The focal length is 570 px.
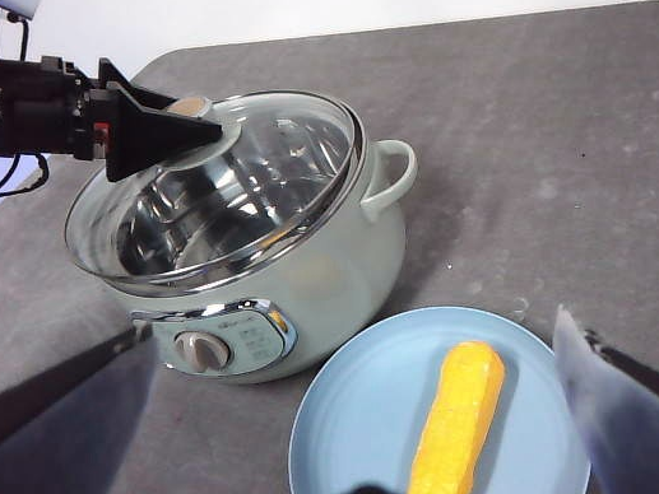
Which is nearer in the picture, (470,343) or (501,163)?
(470,343)

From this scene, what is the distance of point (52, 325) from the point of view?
63.2 cm

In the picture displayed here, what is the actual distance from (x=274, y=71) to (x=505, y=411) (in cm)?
65.0

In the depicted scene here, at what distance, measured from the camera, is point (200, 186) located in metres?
0.55

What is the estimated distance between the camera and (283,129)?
52.9 centimetres

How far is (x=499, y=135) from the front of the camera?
0.60m

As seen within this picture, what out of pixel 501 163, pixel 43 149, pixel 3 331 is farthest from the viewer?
pixel 3 331

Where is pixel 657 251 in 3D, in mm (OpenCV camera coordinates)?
(255, 4, 438)

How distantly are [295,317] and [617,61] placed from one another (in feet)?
1.54

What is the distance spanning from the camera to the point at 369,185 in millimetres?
422

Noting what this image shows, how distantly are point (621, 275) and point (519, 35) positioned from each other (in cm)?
40.7

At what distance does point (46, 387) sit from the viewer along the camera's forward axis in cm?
9.8

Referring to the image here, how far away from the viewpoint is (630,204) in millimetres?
477

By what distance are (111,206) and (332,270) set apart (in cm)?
21.0

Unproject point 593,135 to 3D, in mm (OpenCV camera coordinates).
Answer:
(258, -109, 548)

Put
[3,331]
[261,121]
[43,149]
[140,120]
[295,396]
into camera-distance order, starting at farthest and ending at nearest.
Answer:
[3,331] → [261,121] → [295,396] → [140,120] → [43,149]

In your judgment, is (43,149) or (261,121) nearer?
(43,149)

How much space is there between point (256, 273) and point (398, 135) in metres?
0.33

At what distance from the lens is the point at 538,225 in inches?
19.55

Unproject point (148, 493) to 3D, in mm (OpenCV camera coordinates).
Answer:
(-136, 186, 451)

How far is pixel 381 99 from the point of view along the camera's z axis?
718mm

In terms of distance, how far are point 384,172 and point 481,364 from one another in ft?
0.53

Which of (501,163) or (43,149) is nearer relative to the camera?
(43,149)
